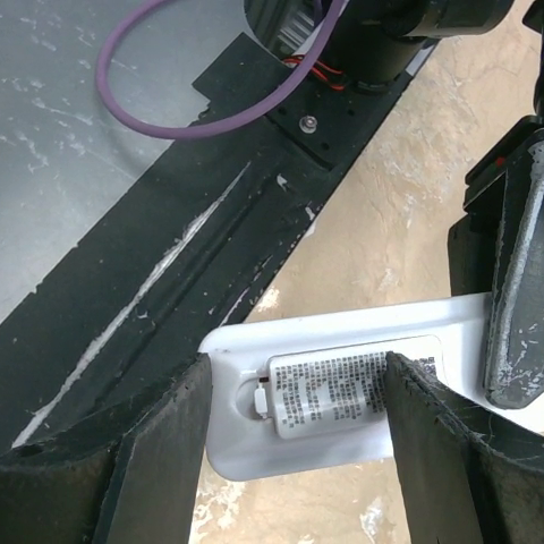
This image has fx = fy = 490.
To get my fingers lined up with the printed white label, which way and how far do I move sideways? 9 millimeters right.
